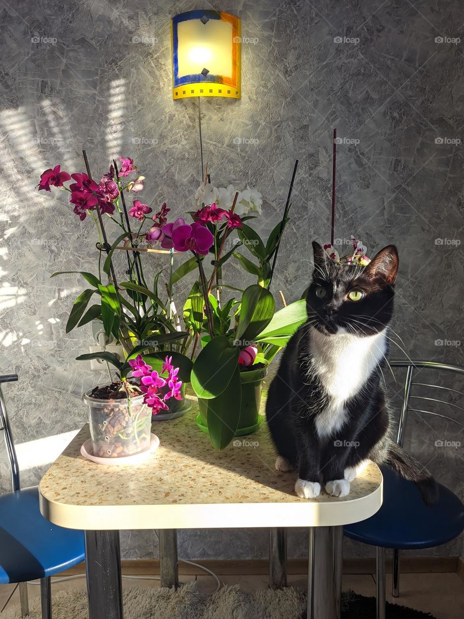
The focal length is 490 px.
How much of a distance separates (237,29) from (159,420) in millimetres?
1360

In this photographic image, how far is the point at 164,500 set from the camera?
0.84m

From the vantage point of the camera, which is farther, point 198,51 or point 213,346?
point 198,51

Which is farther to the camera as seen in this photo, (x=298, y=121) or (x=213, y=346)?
(x=298, y=121)

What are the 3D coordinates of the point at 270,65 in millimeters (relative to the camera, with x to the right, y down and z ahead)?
(139, -874, 1772)

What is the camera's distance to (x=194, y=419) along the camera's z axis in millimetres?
1238

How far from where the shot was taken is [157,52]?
1.78m

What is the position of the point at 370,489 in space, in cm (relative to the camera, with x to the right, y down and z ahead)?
(24, 32, 86)

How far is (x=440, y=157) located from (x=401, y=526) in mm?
1275

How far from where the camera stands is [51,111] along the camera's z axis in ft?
5.92

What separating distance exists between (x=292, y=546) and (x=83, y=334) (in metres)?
1.17

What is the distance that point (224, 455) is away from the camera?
3.35 feet

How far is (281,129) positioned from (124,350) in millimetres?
1067

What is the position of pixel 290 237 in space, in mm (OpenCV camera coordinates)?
(219, -271, 1852)

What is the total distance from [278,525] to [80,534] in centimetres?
67

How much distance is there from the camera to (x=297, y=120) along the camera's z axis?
1.80 meters

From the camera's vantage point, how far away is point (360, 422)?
856mm

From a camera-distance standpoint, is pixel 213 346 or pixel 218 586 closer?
pixel 213 346

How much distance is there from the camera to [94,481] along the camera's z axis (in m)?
0.90

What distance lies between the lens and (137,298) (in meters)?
1.29

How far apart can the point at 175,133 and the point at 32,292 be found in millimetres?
806
